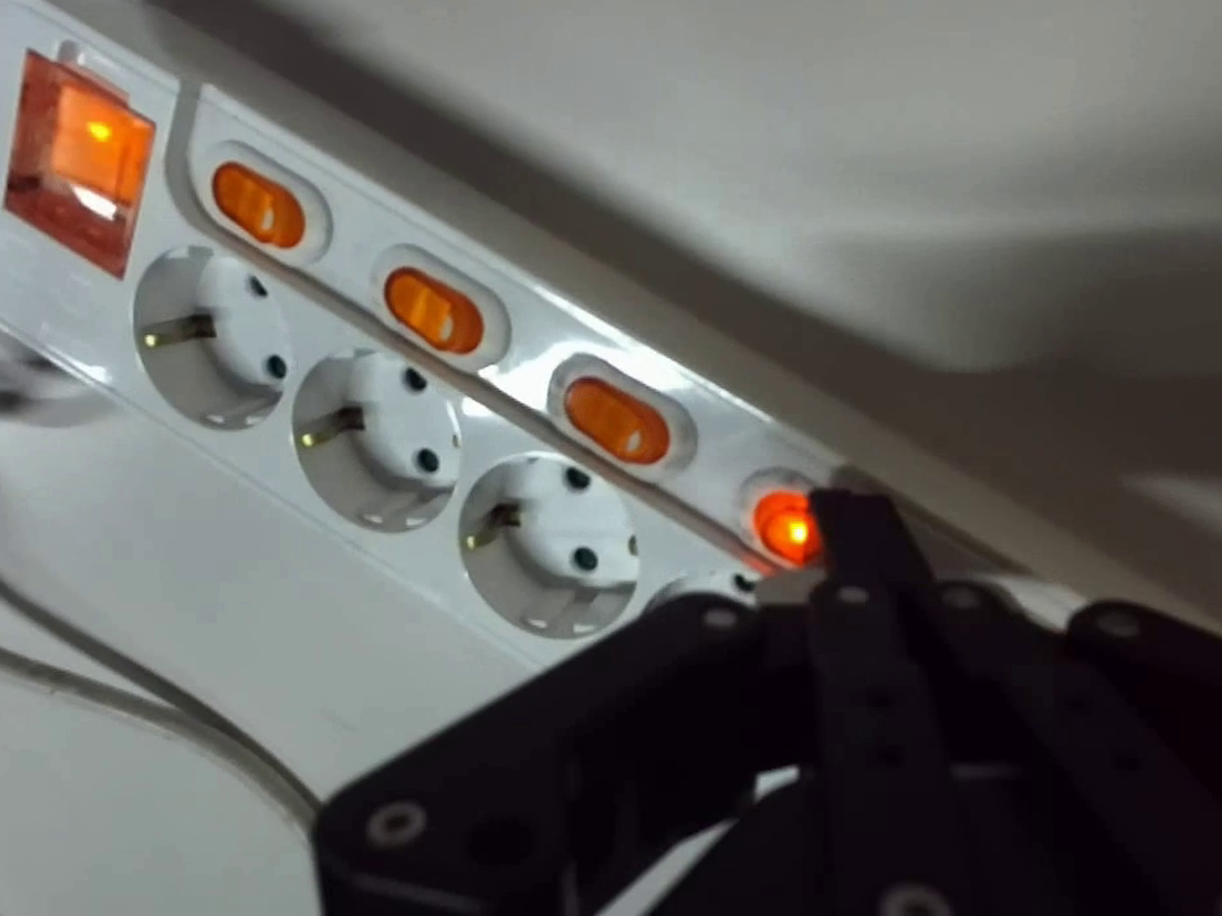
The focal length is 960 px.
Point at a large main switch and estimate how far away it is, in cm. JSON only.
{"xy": [81, 163], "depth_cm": 18.9}
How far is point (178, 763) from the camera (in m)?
0.30
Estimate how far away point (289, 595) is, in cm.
26.7
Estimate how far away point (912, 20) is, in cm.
17.5
